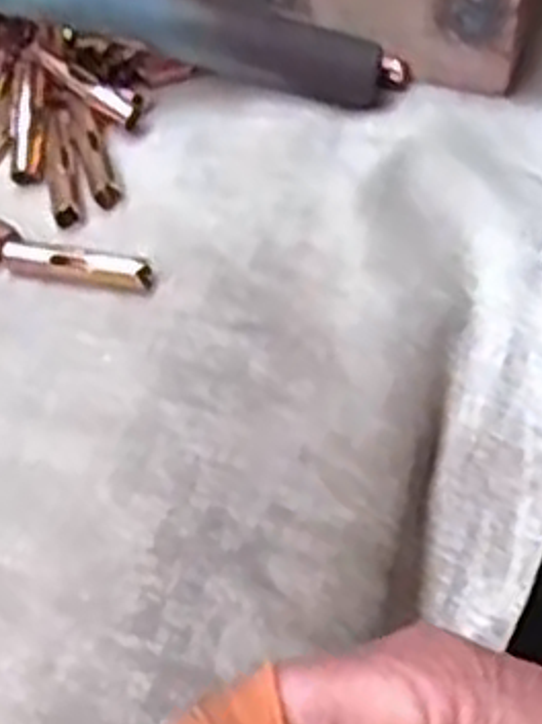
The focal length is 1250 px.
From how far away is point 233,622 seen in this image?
335 mm

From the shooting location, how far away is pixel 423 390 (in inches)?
15.35

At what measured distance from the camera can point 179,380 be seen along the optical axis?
377 mm

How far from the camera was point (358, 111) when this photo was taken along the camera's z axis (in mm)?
441

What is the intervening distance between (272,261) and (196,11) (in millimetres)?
92

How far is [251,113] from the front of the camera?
1.454 feet

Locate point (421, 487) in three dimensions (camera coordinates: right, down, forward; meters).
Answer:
(0.047, 0.039, 0.383)

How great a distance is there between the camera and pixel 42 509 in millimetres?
355

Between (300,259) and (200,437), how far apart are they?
0.247 feet

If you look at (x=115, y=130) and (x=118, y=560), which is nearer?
(x=118, y=560)

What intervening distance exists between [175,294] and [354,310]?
5.6cm

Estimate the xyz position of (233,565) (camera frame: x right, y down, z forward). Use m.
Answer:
(-0.011, 0.056, 0.343)

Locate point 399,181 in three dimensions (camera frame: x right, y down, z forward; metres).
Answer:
(0.043, -0.060, 0.423)

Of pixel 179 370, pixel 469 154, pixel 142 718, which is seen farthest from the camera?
pixel 469 154

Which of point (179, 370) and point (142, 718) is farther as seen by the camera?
point (179, 370)

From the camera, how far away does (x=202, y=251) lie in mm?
409

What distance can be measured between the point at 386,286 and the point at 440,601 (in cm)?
10.1

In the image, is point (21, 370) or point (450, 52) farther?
point (450, 52)

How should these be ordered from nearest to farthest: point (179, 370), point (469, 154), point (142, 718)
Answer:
point (142, 718) < point (179, 370) < point (469, 154)

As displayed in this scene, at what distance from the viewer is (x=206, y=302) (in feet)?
1.296

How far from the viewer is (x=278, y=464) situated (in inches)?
14.20

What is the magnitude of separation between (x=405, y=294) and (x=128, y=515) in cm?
11.5

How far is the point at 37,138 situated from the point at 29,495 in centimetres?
13.7
